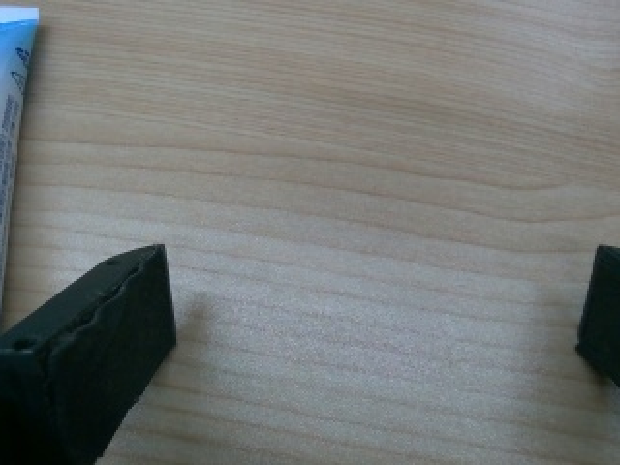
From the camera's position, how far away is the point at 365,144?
4.73 inches

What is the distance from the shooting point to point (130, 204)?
0.379ft

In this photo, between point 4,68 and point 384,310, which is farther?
point 4,68

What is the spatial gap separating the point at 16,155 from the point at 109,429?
0.09m

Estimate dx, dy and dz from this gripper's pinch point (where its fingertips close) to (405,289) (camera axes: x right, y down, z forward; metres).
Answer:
(0.007, 0.007, -0.011)

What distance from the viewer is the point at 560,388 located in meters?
0.09

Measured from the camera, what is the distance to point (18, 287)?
106mm

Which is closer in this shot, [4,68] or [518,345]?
[518,345]

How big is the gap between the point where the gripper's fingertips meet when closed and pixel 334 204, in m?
0.02

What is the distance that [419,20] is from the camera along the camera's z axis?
5.60 inches

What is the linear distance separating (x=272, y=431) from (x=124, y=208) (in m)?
0.07

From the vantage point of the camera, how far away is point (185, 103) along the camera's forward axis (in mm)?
131

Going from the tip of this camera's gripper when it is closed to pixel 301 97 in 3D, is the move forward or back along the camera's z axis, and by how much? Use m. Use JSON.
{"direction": "forward", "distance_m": 0.018}

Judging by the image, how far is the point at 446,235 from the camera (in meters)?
0.11

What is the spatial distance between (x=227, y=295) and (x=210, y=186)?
32 mm

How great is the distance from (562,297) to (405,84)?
0.08 meters

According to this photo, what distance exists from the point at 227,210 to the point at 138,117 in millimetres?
45

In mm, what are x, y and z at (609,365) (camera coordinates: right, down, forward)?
(55, 24, 73)

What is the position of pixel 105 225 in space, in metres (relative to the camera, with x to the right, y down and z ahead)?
(-0.053, -0.002, 0.113)

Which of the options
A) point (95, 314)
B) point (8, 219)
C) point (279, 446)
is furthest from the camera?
point (8, 219)

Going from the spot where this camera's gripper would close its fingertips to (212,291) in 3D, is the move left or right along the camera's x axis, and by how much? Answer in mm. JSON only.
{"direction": "left", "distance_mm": 40}

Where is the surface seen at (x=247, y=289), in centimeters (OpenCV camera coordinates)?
(-1.5, 1.4, 10.3)

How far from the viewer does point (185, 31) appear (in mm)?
146

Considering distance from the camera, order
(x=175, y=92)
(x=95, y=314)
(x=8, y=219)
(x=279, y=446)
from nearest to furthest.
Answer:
(x=95, y=314), (x=279, y=446), (x=8, y=219), (x=175, y=92)

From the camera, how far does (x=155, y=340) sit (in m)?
0.08

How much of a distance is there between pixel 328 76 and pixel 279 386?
0.305 ft

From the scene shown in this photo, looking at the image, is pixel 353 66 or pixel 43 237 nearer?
pixel 43 237
